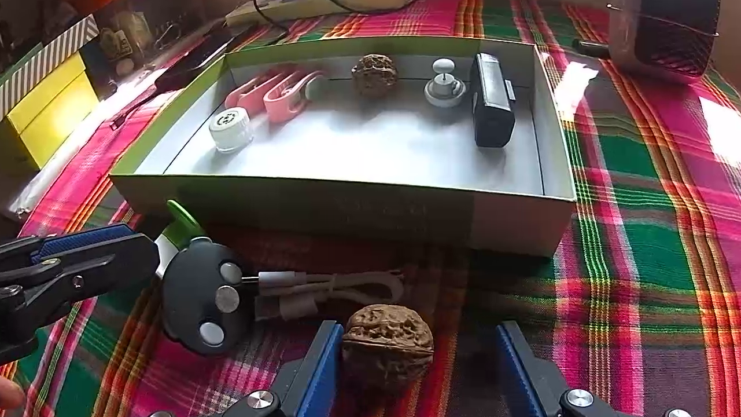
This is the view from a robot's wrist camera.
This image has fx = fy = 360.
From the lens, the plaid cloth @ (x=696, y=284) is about 130 millimetres away.
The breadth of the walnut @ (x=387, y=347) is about 28 millimetres.
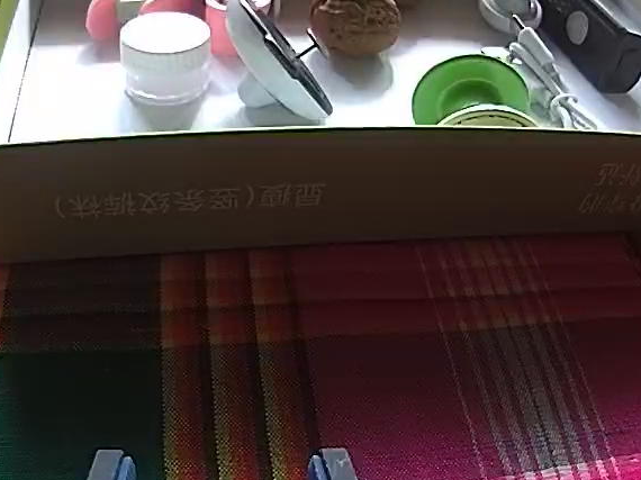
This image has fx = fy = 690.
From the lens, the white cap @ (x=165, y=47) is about 188 millimetres away.
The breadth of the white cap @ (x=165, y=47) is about 26 millimetres.
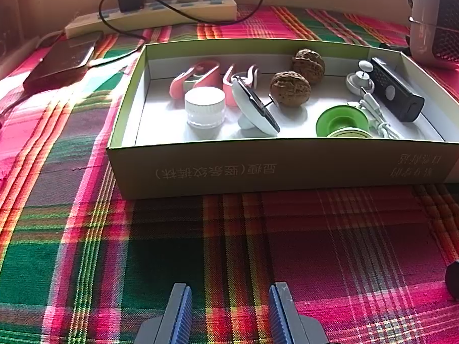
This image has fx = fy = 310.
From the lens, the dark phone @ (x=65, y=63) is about 271 millimetres away.
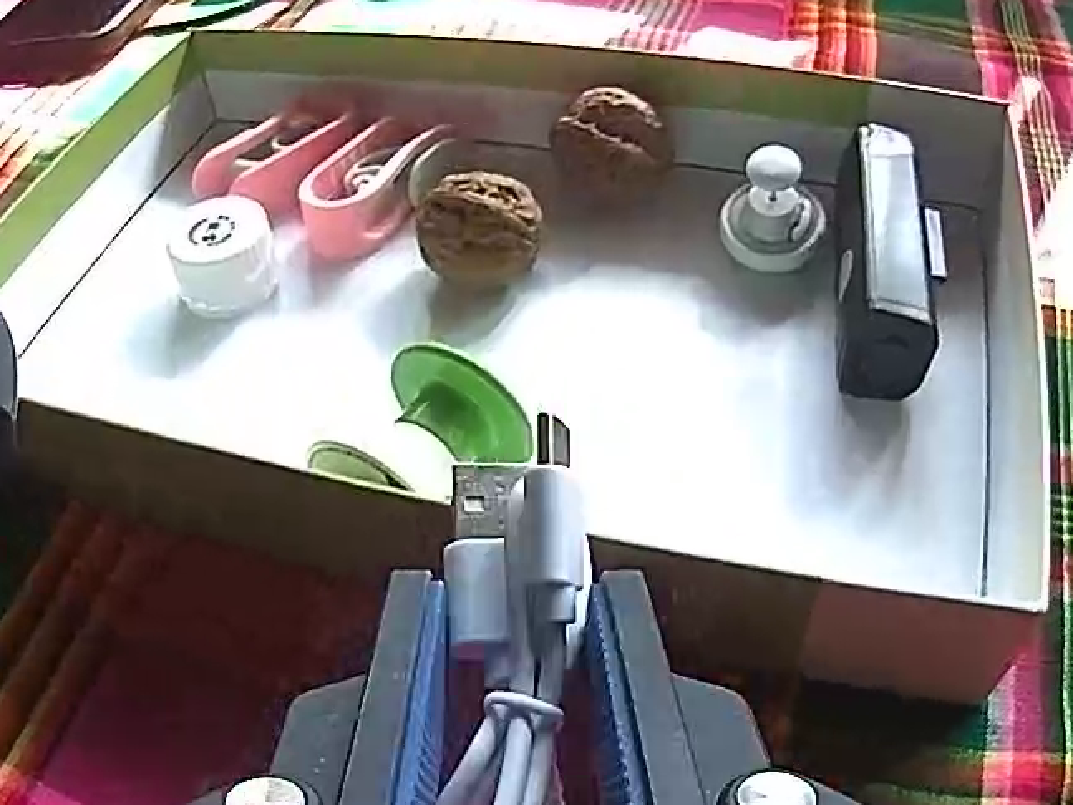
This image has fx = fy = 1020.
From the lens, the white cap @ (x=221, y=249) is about 242 millimetres away.
